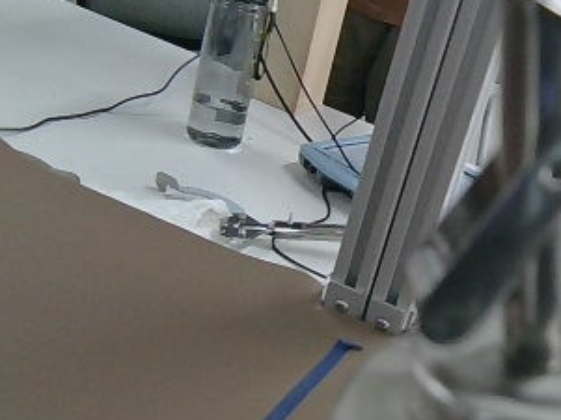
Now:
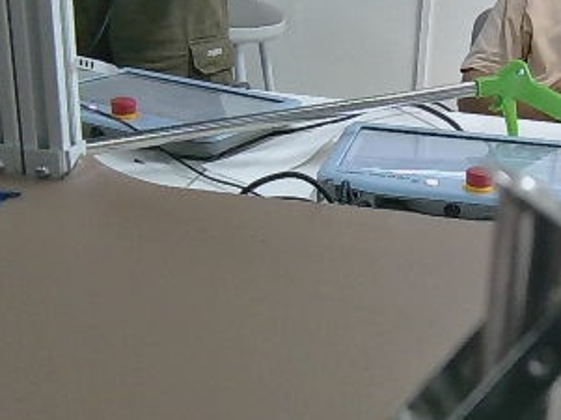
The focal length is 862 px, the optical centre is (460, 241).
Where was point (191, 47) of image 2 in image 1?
hidden
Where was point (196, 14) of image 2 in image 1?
hidden
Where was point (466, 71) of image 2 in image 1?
out of view
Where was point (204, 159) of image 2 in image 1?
hidden
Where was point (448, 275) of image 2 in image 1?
out of view
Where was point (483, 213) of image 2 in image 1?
out of view
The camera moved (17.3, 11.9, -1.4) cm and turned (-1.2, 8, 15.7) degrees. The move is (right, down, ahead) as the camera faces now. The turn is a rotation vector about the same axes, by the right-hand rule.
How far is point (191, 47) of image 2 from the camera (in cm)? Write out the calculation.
Match in image 1: hidden, so can't triangulate
Depth by eye ~ 166.1 cm
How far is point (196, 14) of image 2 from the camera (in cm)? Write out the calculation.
Match in image 1: hidden, so can't triangulate
Depth by eye ~ 164.4 cm
